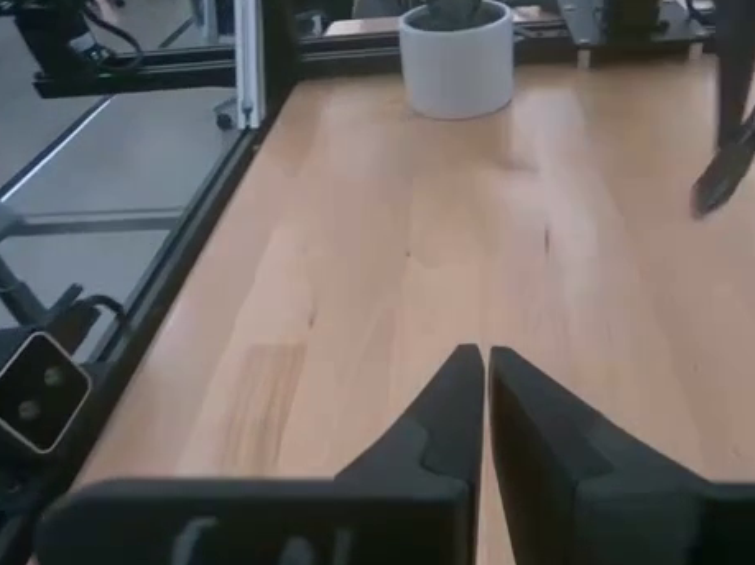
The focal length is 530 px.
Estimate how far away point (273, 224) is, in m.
0.379
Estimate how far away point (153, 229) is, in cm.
181.1
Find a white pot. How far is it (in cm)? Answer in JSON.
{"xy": [456, 61], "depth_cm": 44.6}
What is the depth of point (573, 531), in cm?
6.2
